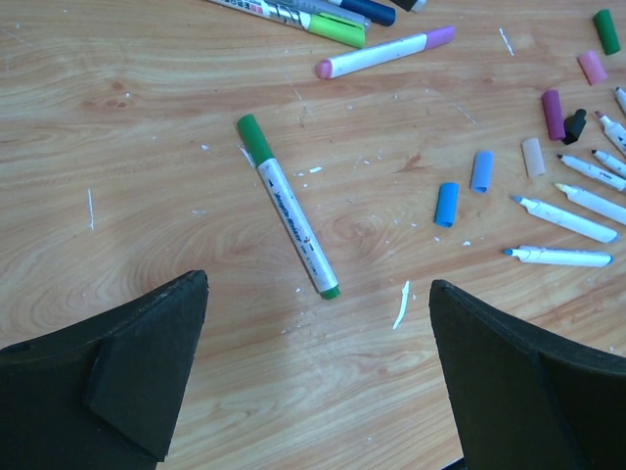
Prompt: To grab the white pen at pixel <538, 208>, do I steer left or right?
Response: Right

Prompt: Along the gripper's axis, how far is the blue pen cap at pixel <448, 191> ahead of the jaws, in centimetres?
Response: Around 12.2 centimeters

Prompt: Quick one: is the blue pen cap at pixel <448, 191> leftward of the tool tip? Return a boolean.
Response: False

Prompt: Would you say the purple cap at pixel <551, 100> is less than 20 centimeters from the gripper's fingertips? Return a boolean.
Response: False

